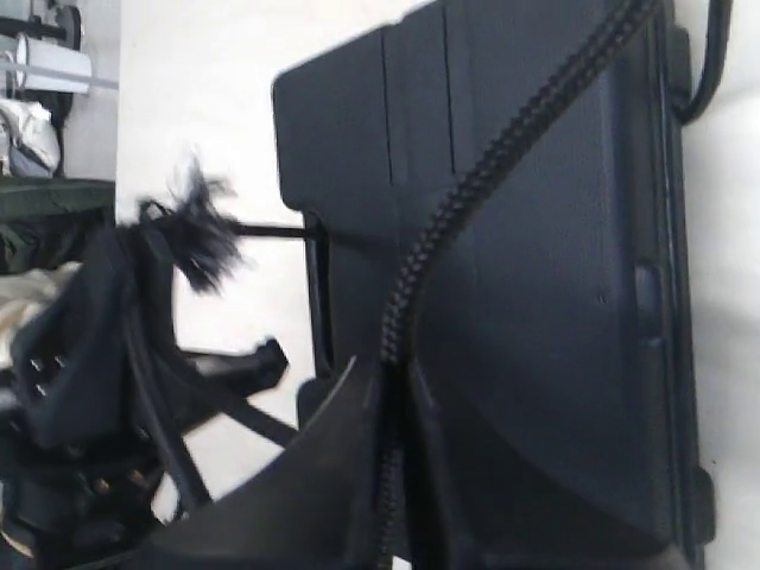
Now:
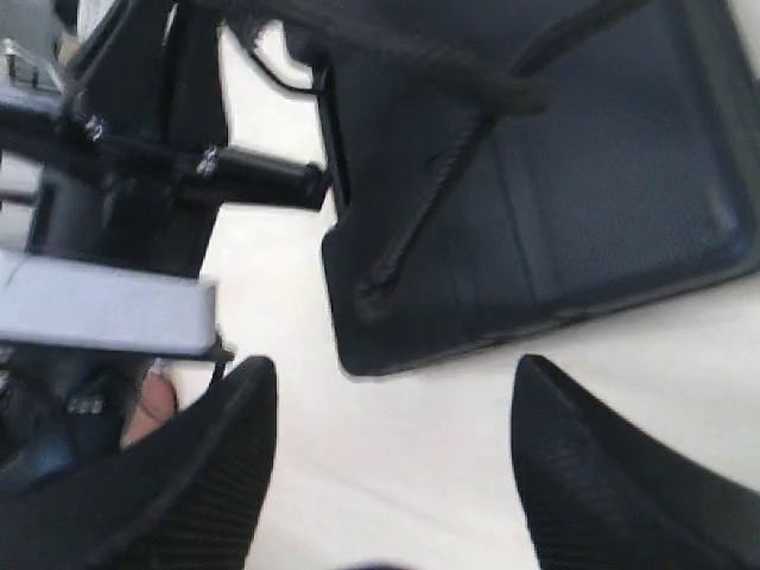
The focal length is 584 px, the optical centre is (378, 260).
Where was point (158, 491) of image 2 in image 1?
on the gripper
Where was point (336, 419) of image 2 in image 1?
hidden
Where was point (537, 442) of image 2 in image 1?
on the gripper
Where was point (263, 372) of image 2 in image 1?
on the gripper
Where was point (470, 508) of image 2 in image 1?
out of view
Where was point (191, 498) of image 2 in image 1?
on the gripper
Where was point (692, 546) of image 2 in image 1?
on the gripper
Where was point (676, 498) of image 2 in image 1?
on the gripper
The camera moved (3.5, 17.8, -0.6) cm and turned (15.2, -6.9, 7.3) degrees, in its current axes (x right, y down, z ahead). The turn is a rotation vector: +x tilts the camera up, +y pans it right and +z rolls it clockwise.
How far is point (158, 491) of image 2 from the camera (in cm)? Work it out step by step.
Match in image 1: it moves with the camera, so can't triangulate
Depth by eye ≈ 7.2 cm
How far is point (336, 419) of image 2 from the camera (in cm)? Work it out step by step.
Match in image 1: hidden, so can't triangulate
Depth by eye ≈ 40.3 cm
